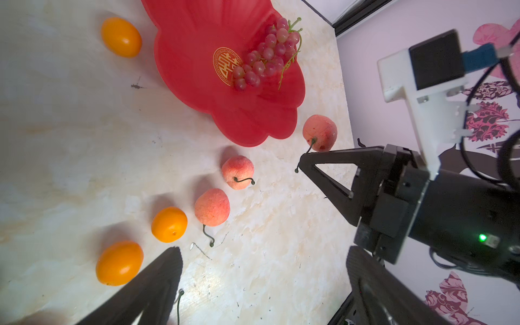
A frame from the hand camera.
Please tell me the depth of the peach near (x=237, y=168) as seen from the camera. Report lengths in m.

0.232

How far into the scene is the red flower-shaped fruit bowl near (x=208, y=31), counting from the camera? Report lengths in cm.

26.7

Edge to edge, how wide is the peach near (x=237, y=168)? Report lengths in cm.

4.1

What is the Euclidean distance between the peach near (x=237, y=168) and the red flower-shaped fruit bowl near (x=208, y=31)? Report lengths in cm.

19.6

